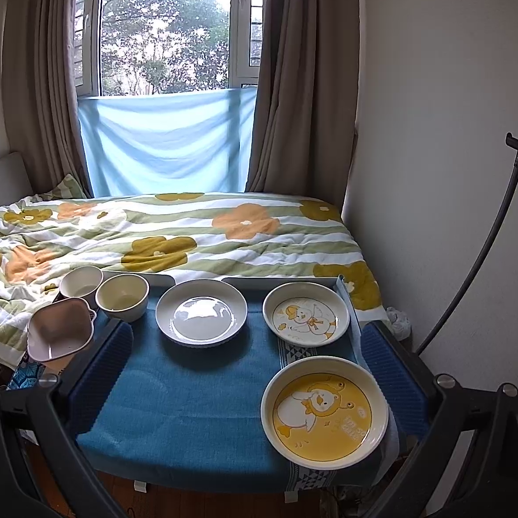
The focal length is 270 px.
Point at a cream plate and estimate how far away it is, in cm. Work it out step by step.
Position in the image: (199, 311)
Opposite edges: (155, 313), (246, 313)
Size in pixels = 246 − 155 = 91 px
Real size ≈ 18.0 cm
Distance = focal length × real size / size in pixels = 270 × 18.0 / 91 = 53.4 cm
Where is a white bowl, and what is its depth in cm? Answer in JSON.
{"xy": [331, 427], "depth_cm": 31.5}
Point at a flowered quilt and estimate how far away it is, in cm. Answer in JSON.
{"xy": [18, 252], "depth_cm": 88.6}
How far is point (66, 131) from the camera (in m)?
1.326
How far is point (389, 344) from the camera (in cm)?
9.0
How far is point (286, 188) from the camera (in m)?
1.514
